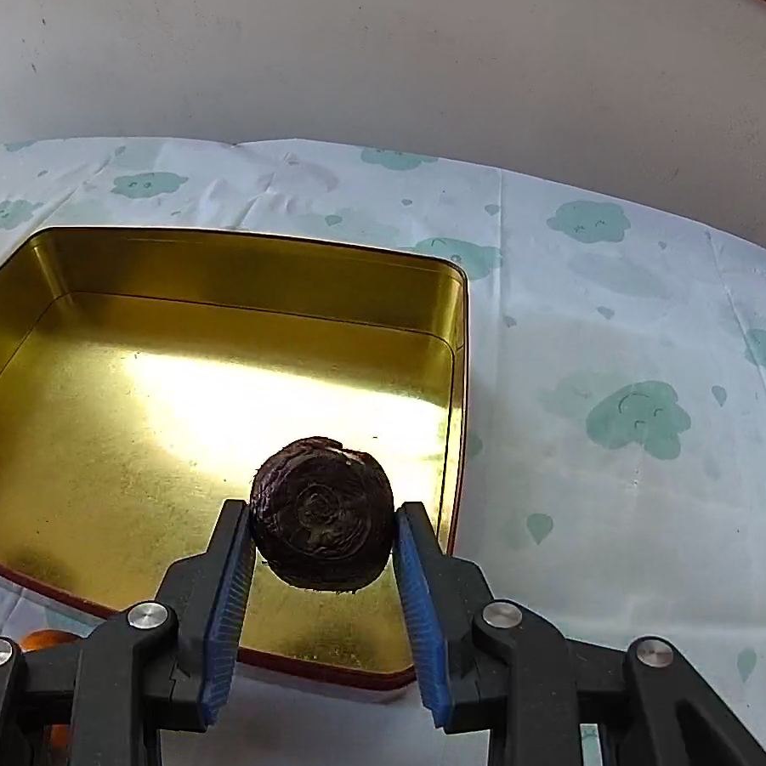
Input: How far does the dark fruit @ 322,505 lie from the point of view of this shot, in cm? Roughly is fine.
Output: Depth: 11 centimetres.
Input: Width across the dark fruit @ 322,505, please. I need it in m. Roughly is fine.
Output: roughly 0.03 metres
